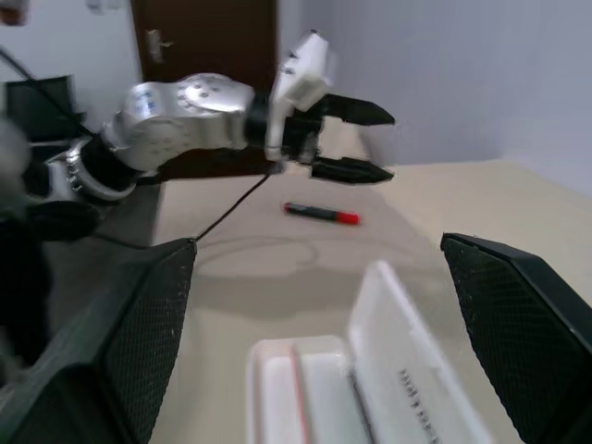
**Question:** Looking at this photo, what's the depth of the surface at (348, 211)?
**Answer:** Roughly 59.5 cm.

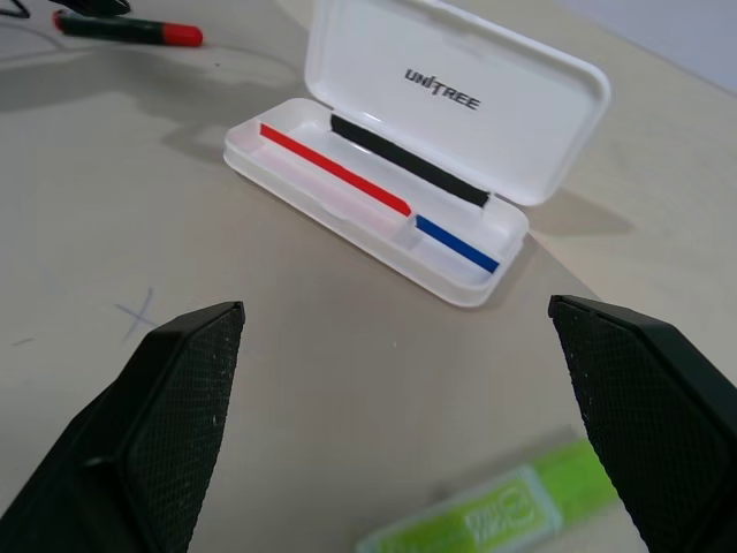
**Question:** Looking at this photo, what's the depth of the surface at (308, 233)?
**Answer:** Roughly 28.3 cm.

